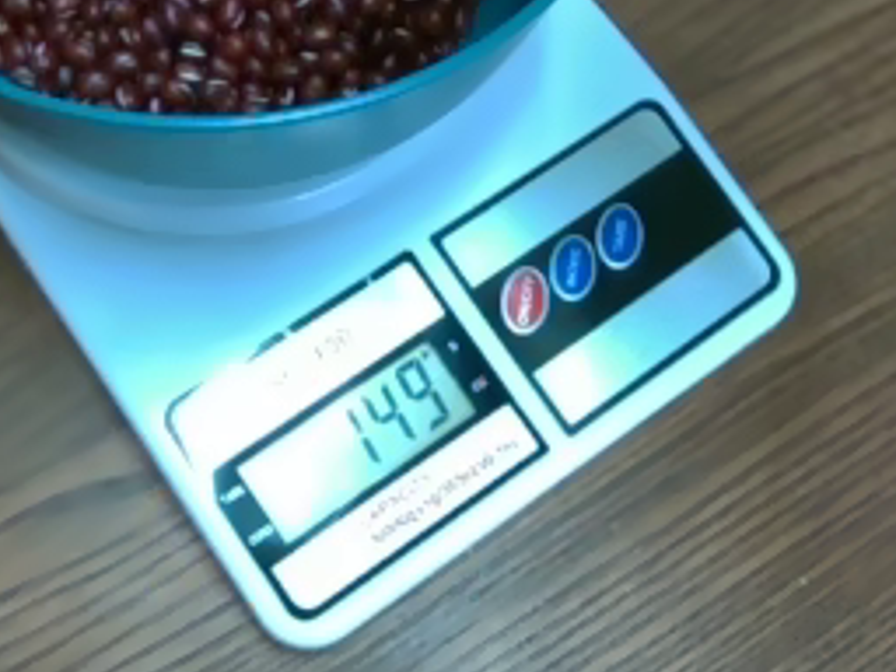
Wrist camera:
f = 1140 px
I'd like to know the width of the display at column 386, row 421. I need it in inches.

0.8

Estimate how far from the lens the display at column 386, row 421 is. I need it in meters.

0.254

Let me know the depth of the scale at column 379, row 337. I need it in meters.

0.257

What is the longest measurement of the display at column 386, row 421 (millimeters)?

51

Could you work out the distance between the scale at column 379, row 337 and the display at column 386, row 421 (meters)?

0.019

